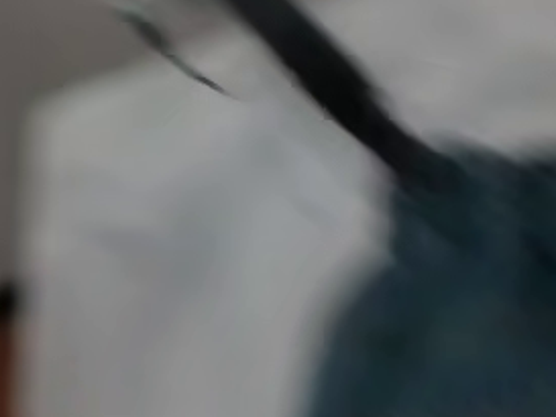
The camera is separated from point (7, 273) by 201 centimeters.
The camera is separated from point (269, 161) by 72 centimeters.
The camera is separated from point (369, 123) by 60 centimeters.
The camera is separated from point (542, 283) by 53 centimeters.
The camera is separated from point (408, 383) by 51 centimeters.
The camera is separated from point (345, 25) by 85 centimeters.
